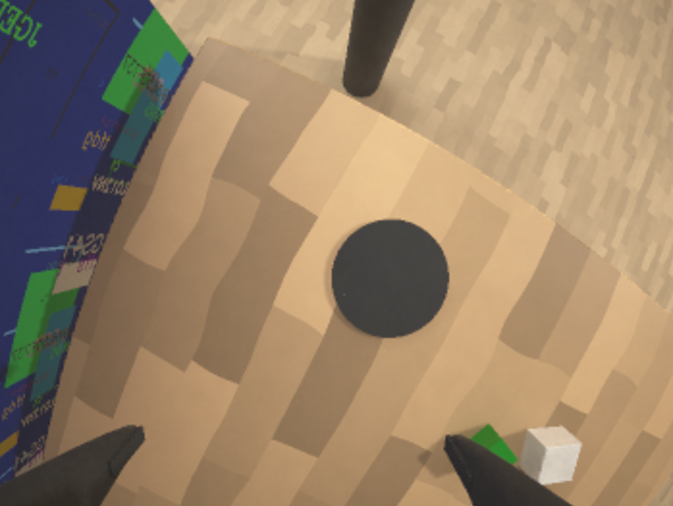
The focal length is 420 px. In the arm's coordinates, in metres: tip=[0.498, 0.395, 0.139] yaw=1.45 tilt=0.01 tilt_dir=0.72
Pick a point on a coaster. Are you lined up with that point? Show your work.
Coaster: at (390, 279)
Spot straight below the gripper: (307, 322)
Offset right in the picture ≈ 0.064 m
Offset up in the picture ≈ 0.036 m
Picture right, in the arm's axes = (cos(yaw), sin(yaw)) = (cos(1.45), sin(1.45)) = (0.121, 0.993)
Picture up, in the arm's axes = (-sin(yaw), cos(yaw)) = (-0.993, 0.121)
Move = offset right × picture right + offset up × picture up = 0.064 × (0.121, 0.993) + 0.036 × (-0.993, 0.121) = (-0.028, 0.068) m
New position = tip + move = (0.498, 0.395) + (-0.028, 0.068) = (0.470, 0.463) m
Distance to move = √((-0.028)² + 0.068²) = 0.074 m
Lined up (within 0.02 m)? 0.074 ≥ 0.02, so no
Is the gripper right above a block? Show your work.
Block: at (494, 443)
Spot straight below the gripper: (307, 322)
Offset right in the picture ≈ 0.159 m
Offset up in the picture ≈ -0.099 m
Picture right, in the arm's axes = (cos(yaw), sin(yaw)) = (cos(1.45), sin(1.45)) = (0.121, 0.993)
Picture up, in the arm's axes = (-sin(yaw), cos(yaw)) = (-0.993, 0.121)
Move = offset right × picture right + offset up × picture up = 0.159 × (0.121, 0.993) + (-0.099) × (-0.993, 0.121) = (0.118, 0.146) m
New position = tip + move = (0.498, 0.395) + (0.118, 0.146) = (0.616, 0.541) m
Distance to move = √(0.118² + 0.146²) = 0.188 m
Lined up (within 0.02 m)? 0.188 ≥ 0.02, so no
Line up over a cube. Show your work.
Cube: at (550, 454)
Spot straight below the gripper: (307, 322)
Offset right in the picture ≈ 0.213 m
Offset up in the picture ≈ -0.110 m
Picture right, in the arm's axes = (cos(yaw), sin(yaw)) = (cos(1.45), sin(1.45)) = (0.121, 0.993)
Picture up, in the arm's axes = (-sin(yaw), cos(yaw)) = (-0.993, 0.121)
Move = offset right × picture right + offset up × picture up = 0.213 × (0.121, 0.993) + (-0.110) × (-0.993, 0.121) = (0.135, 0.198) m
New position = tip + move = (0.498, 0.395) + (0.135, 0.198) = (0.633, 0.593) m
Distance to move = √(0.135² + 0.198²) = 0.240 m
Lined up before moving (within 0.02 m)? 0.240 ≥ 0.02, so no
